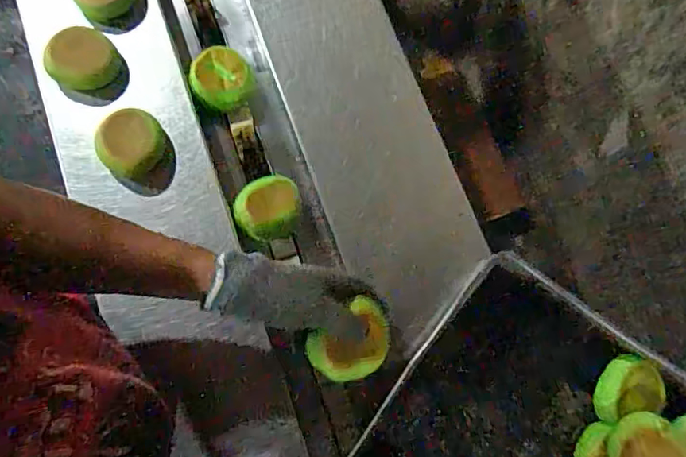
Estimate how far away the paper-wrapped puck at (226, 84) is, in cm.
66.7
